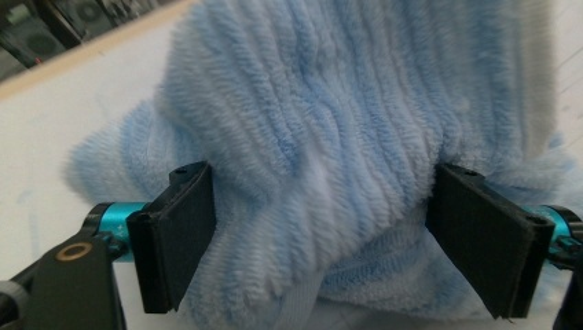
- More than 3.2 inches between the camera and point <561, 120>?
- yes
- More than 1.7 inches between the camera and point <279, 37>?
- yes
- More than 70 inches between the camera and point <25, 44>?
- no
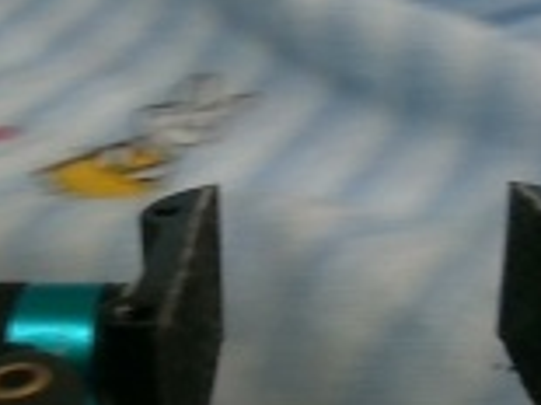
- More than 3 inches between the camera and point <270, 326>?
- yes
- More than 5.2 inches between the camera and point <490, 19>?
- yes
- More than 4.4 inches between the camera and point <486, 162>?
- yes
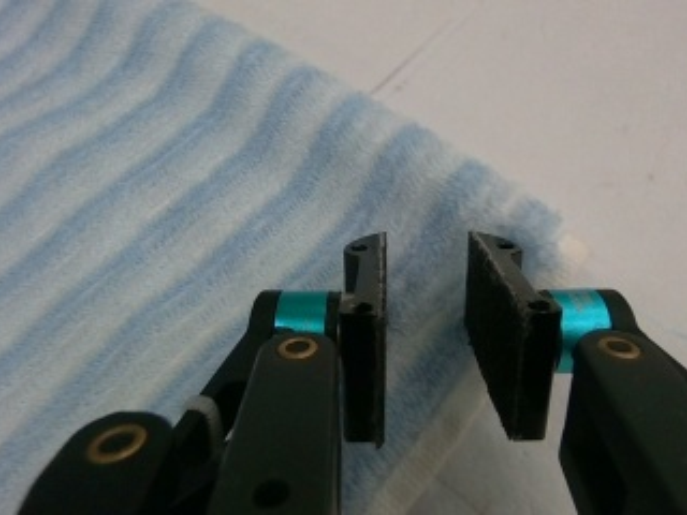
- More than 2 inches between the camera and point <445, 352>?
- yes
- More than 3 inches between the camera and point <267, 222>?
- yes
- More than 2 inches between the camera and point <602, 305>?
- yes
